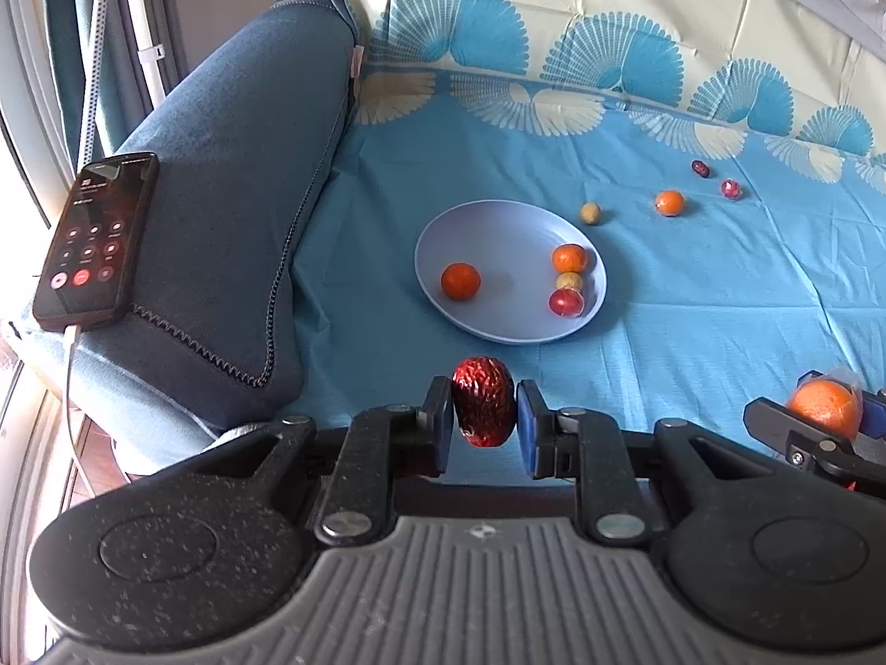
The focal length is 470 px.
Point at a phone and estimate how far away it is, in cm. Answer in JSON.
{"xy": [92, 292], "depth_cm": 20.7}
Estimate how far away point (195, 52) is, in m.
0.827
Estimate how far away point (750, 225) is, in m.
0.610
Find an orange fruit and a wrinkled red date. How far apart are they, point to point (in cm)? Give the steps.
Orange fruit: pixel (460, 280), depth ≈ 44.3 cm
Wrinkled red date: pixel (480, 382), depth ≈ 13.5 cm
Offset in the image plane ≈ 3.6 cm
Depth offset = 44.3 - 13.5 = 30.8 cm
Straight-line distance = √(offset in the image plane² + depth offset²) = √(3.6² + 30.8²) = 31.0 cm
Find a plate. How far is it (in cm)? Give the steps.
Location: (508, 239)
Edge pixels: (415, 252), (605, 293)
Span in pixels = √((605 - 415)² + (293 - 252)²) = 194 px
Physical span ≈ 19.7 cm
Distance = focal length × physical span / span in pixels = 470 × 19.7 / 194 = 47.7 cm
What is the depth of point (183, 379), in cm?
24.1
